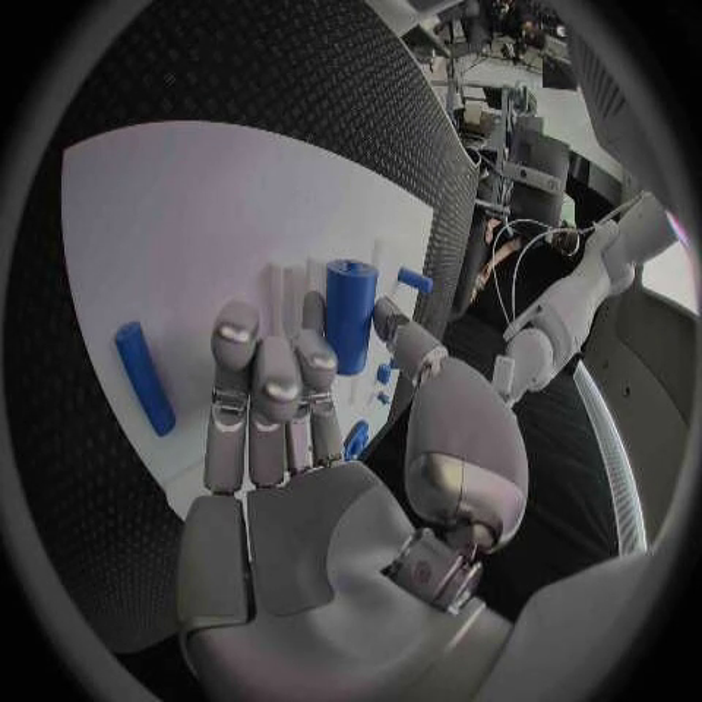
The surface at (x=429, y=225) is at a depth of 10.6 inches.
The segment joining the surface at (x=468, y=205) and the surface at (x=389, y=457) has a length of 23.8 inches.
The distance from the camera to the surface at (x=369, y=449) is 17.4 inches.
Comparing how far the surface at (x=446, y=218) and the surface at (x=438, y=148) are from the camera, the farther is the surface at (x=446, y=218).
